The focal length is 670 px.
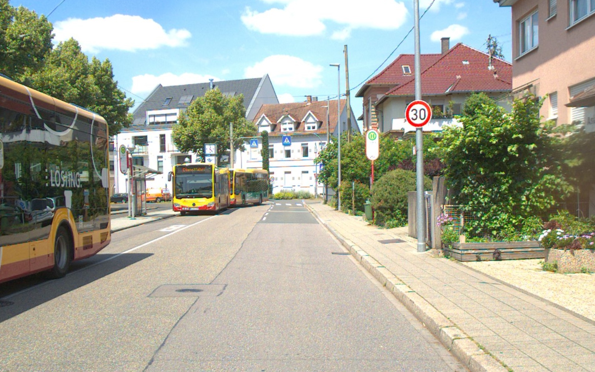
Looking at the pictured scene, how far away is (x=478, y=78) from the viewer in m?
48.1

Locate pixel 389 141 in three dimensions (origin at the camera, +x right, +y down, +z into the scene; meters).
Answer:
(5.75, -2.63, 42.12)

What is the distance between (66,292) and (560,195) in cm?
1020

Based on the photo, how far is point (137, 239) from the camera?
2255 cm

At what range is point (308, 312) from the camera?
881cm

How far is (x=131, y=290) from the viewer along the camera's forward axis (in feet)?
35.3

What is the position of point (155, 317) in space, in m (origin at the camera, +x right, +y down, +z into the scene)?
(-1.79, 1.59, 8.51)

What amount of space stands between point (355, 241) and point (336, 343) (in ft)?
40.0

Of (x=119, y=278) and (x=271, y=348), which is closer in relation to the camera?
(x=271, y=348)

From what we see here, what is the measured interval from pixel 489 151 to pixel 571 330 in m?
7.62

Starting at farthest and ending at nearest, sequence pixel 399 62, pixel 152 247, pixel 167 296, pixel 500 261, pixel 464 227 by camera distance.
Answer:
pixel 399 62
pixel 152 247
pixel 464 227
pixel 500 261
pixel 167 296

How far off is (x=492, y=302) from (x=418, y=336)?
1.65 metres

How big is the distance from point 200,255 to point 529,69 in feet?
39.8

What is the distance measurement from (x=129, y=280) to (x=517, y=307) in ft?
22.5

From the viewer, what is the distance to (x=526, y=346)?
6.42 meters

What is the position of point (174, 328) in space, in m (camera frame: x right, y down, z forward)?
(-1.42, 1.57, 7.79)

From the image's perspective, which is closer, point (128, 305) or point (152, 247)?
point (128, 305)

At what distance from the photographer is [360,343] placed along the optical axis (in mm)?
7051

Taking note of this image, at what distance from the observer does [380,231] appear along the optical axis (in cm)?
2263

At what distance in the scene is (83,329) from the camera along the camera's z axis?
7818mm

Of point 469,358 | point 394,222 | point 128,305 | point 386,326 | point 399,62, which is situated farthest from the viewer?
point 399,62

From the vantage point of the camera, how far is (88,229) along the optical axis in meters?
13.6

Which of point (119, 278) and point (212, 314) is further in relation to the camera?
point (119, 278)
